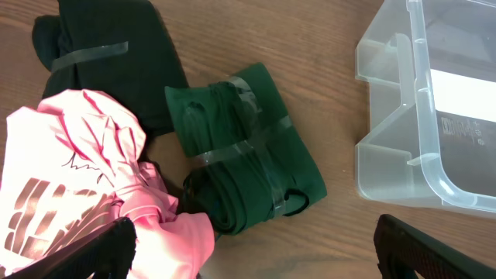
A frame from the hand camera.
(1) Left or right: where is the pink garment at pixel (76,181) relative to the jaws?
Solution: left
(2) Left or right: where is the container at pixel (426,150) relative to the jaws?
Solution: right
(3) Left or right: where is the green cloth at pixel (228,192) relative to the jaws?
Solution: left
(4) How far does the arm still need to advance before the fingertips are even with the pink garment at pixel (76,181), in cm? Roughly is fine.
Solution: around 11 cm
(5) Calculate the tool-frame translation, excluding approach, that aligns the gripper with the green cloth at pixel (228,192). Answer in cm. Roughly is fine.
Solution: left 2 cm, down 7 cm
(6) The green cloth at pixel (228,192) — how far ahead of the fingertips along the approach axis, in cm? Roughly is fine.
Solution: around 12 cm
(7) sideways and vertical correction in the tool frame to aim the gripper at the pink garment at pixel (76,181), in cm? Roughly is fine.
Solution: left 16 cm, down 6 cm
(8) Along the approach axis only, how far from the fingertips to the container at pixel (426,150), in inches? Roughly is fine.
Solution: around 4 in
